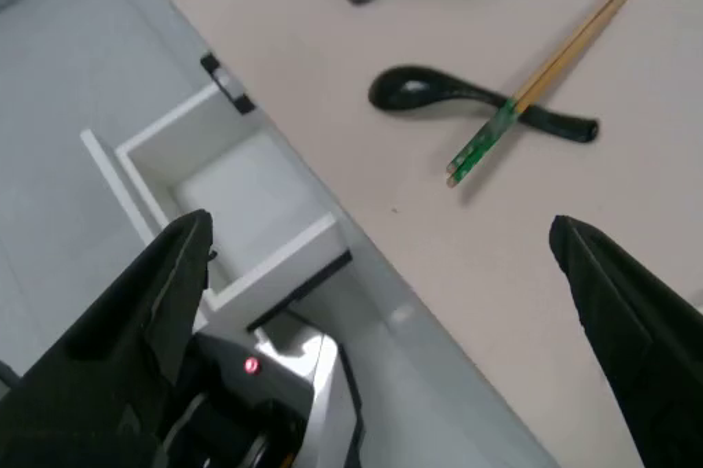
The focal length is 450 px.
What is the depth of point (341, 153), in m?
0.36
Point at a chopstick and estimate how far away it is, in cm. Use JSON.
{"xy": [470, 155], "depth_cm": 32.6}
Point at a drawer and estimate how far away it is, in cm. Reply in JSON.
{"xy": [208, 161], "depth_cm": 82.0}
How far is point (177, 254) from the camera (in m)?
0.10
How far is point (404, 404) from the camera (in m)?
1.00
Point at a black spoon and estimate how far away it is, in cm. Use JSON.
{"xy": [409, 87], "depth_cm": 34.8}
